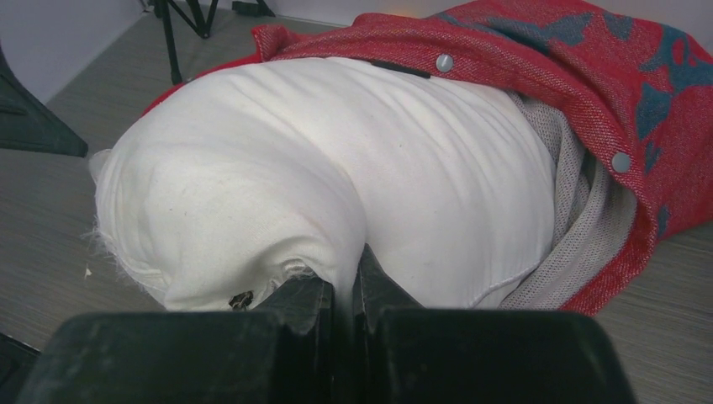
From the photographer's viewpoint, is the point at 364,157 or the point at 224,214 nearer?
the point at 224,214

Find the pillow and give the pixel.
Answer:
[336, 168]

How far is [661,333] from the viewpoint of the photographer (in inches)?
15.60

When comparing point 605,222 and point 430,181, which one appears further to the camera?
point 605,222

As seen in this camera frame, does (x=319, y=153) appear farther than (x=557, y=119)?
No

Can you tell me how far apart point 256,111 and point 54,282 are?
49.2 centimetres

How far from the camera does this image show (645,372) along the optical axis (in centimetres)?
37.7

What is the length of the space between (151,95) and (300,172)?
653mm

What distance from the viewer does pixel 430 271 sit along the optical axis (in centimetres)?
17.0

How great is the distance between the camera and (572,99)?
8.83 inches

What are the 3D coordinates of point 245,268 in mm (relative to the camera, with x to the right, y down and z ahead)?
(-35, 21, 120)

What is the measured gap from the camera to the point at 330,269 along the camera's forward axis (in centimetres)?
10.5

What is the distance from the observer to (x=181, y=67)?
69.5cm

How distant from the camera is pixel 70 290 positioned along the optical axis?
46.6 cm

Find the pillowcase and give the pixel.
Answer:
(640, 109)

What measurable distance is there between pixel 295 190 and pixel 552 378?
0.105 metres

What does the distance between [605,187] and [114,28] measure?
0.955m

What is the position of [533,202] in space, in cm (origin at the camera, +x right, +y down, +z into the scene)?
(10.7, -0.2, 21.3)

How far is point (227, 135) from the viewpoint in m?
0.146
